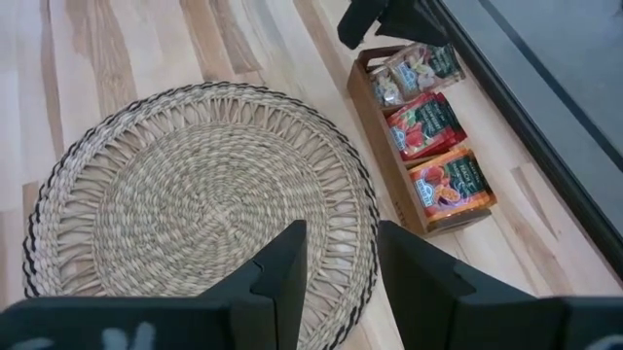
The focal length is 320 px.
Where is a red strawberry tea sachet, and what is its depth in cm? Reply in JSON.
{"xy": [426, 131], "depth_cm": 36.3}
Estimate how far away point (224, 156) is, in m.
0.382
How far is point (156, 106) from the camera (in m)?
0.399
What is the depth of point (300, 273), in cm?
8.6
